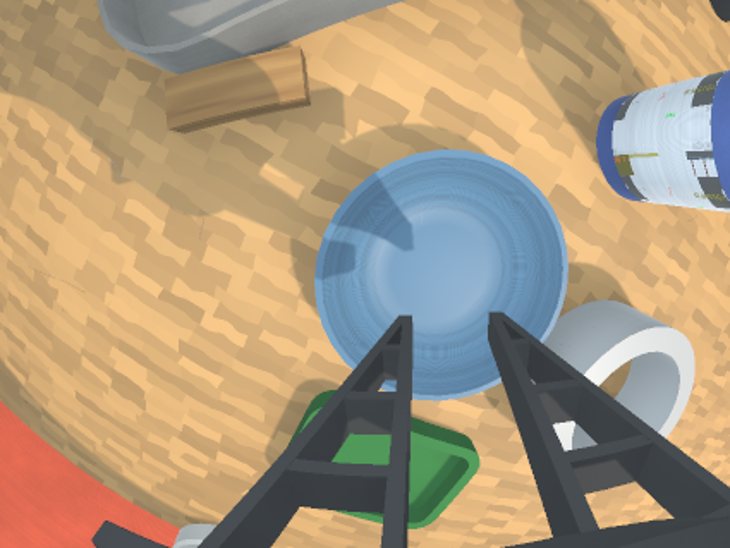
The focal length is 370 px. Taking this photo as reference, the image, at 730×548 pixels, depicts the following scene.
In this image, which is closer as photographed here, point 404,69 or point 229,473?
point 404,69

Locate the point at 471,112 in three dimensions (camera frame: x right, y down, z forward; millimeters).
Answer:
(50, -78, 162)

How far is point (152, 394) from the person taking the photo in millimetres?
199

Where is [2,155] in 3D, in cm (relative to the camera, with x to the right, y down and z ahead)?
(-25.2, -6.7, 16.1)

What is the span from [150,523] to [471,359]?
1.288ft

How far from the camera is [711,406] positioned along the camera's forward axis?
8.62 inches

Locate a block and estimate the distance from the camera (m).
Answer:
(237, 90), 0.142 m

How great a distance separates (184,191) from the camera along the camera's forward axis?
0.170 m

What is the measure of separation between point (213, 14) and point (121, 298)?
159mm

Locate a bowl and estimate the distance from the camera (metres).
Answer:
[440, 265], 0.176 metres

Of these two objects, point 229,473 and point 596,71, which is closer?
point 596,71

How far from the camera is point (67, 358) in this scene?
194mm

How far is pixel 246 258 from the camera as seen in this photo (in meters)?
0.179

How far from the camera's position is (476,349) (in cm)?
18.0

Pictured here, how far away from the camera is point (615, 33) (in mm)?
148

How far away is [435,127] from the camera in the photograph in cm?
16.4

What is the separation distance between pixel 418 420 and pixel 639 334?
12.7 cm

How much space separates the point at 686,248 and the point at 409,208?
192mm
